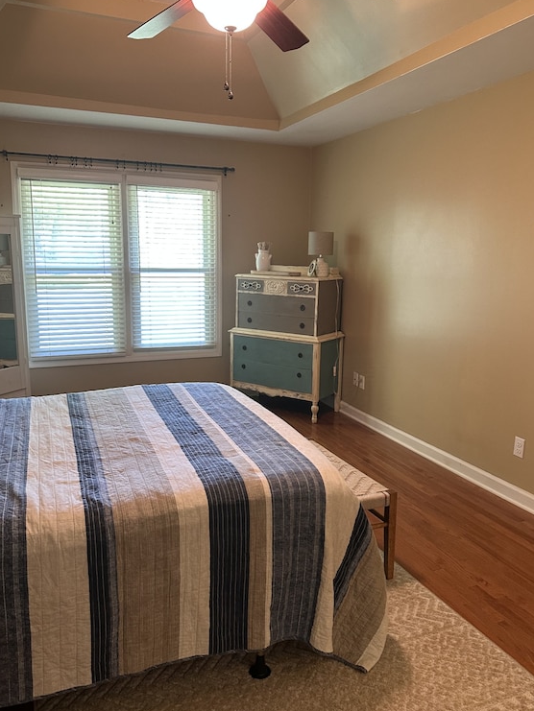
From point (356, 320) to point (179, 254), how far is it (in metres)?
1.67

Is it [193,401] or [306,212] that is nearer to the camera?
[193,401]

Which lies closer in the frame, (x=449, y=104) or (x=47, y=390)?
(x=449, y=104)

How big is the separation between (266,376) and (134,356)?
1.18 m

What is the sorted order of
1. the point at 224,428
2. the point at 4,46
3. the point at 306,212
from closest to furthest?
the point at 224,428, the point at 4,46, the point at 306,212

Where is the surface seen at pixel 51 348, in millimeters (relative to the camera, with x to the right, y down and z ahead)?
(-1787, -56, 4488)

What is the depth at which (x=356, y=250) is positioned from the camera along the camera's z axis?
451 cm

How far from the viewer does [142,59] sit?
3.58m

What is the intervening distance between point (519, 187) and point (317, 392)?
83.8 inches

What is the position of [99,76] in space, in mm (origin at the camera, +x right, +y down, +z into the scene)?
(-1126, -1879, 3622)

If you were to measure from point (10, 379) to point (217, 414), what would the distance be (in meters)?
2.42

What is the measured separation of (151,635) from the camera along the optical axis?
1.58 metres

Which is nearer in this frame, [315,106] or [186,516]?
[186,516]

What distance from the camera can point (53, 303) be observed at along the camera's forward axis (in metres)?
4.46

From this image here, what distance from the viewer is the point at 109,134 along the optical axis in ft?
14.4

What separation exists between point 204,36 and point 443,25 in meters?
1.66

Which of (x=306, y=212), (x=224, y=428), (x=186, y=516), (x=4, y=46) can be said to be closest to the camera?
(x=186, y=516)

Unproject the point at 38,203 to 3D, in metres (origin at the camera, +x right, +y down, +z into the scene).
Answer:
(-1.81, -1.20, 4.28)

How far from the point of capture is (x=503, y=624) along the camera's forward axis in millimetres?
2103

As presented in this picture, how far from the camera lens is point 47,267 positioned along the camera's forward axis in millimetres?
4385

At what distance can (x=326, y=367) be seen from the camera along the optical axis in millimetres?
4524

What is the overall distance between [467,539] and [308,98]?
3.05 meters

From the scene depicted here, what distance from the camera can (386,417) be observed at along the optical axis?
4.25 m
